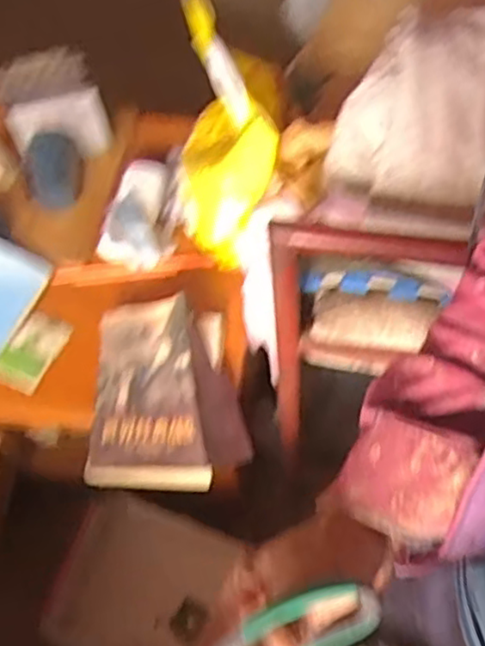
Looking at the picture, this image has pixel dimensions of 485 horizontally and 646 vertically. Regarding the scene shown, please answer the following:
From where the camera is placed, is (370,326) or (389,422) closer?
(389,422)

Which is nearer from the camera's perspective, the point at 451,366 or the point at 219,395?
the point at 451,366

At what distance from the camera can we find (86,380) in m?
1.080

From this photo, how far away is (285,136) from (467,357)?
54.9cm

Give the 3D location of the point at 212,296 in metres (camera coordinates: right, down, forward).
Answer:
(-0.044, -0.038, 1.158)

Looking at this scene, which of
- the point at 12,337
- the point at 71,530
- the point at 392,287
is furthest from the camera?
the point at 71,530

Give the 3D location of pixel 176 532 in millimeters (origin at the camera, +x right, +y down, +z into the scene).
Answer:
(-128, 410, 1313)

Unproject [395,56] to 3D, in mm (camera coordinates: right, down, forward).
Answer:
(186, -311, 853)

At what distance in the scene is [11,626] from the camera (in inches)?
48.97

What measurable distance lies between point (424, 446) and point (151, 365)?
68.4 cm

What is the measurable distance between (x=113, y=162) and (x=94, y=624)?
85.5cm

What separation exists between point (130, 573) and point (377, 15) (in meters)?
1.082

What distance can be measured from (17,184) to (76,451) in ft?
1.528

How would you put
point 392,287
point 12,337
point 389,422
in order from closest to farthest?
1. point 389,422
2. point 392,287
3. point 12,337

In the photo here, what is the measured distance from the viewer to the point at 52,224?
3.987ft

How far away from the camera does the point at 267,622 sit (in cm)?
32.6

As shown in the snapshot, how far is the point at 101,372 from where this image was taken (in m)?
1.033

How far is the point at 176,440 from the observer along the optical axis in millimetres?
980

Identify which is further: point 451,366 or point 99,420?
point 99,420

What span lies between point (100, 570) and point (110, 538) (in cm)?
6.6

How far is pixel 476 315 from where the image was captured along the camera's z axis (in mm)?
414

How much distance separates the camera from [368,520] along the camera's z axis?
0.374m

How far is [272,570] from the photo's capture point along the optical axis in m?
0.369
